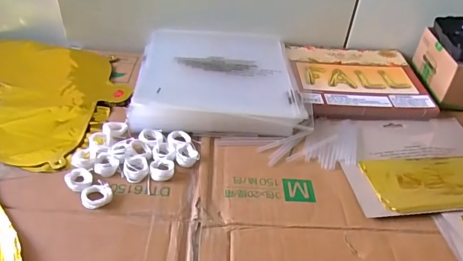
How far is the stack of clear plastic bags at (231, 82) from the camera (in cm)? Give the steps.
Edge pixels: (130, 103), (311, 109)
Physical span ≈ 26.1 cm
Span in the image = √((311 − 130)² + (109 − 103)²) = 181 px
Focal length ≈ 400 px
Depth = focal length × physical span / span in the image = 400 × 26.1 / 181 = 57.7 cm
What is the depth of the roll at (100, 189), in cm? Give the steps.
Edge pixels: (82, 204), (110, 186)
Physical span ≈ 3.4 cm
Span in the image = √((110 − 82)² + (204 − 186)²) = 33 px
Depth = focal length × physical span / span in the image = 400 × 3.4 / 33 = 41.2 cm
